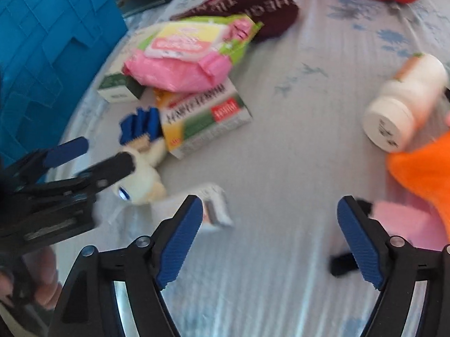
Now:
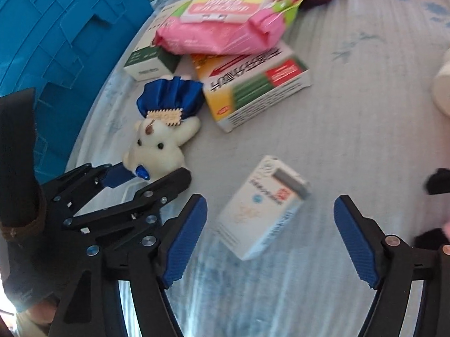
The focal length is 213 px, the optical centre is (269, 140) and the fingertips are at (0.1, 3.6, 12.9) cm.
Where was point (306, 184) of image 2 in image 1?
[238, 207]
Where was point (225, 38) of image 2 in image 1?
[179, 76]
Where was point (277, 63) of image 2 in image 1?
[220, 101]
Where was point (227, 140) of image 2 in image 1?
[179, 167]
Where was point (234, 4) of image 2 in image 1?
[190, 42]
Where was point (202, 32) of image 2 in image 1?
[161, 68]
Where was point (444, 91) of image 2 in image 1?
[373, 126]
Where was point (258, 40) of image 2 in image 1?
[205, 81]
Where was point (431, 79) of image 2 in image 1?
[362, 114]
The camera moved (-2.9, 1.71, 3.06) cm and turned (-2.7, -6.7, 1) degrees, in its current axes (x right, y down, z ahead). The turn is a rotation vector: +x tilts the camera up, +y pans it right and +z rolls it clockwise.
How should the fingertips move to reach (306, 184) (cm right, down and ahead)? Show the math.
Match in image 1: (238, 207)
Lens distortion: too large to triangulate
Depth ≈ 12.9 cm
Right of the camera = (x - centre x) × depth / focal length = (306 - 269) × 12.9 / 213 = 2.2 cm
Down from the camera = (y - centre y) × depth / focal length = (184 - 140) × 12.9 / 213 = 2.7 cm
Offset = (right, down, depth) - fingertips = (2.2, 2.7, 12.9) - (0.1, 3.6, 12.9) = (2.1, -0.9, 0.0) cm
Between the fingers? maybe
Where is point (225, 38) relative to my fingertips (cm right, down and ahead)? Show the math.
Match in image 1: (179, 76)
Lens distortion: too large to triangulate
Depth ≈ 16.5 cm
Right of the camera ≈ -3.8 cm
Down from the camera ≈ -8.7 cm
Offset = (right, down, depth) - fingertips = (-3.8, -8.7, 16.5) - (0.1, 3.6, 12.9) = (-3.9, -12.3, 3.6) cm
Between the fingers? no
